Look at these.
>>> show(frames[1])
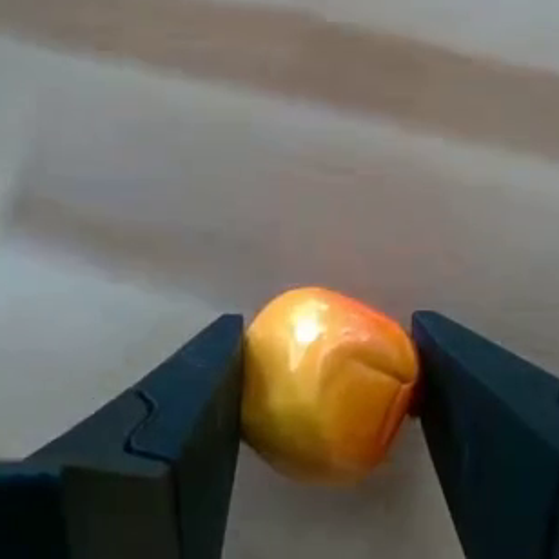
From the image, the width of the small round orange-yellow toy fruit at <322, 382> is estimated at 3 centimetres.
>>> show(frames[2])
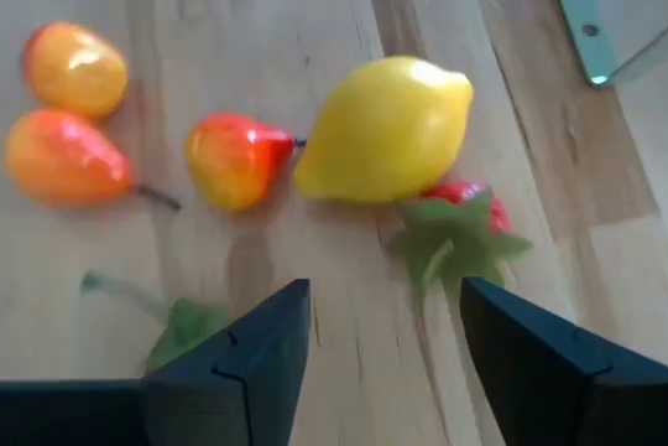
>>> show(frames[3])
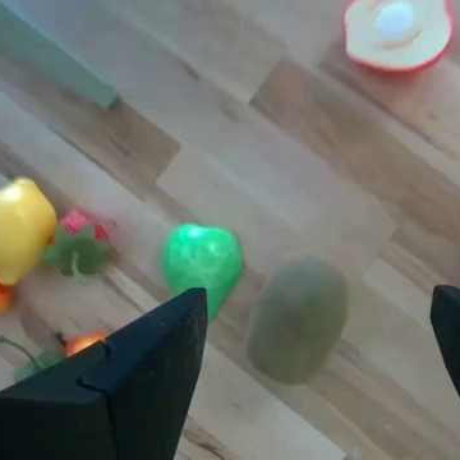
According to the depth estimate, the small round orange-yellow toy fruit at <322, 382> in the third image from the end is 9 centimetres from the camera.
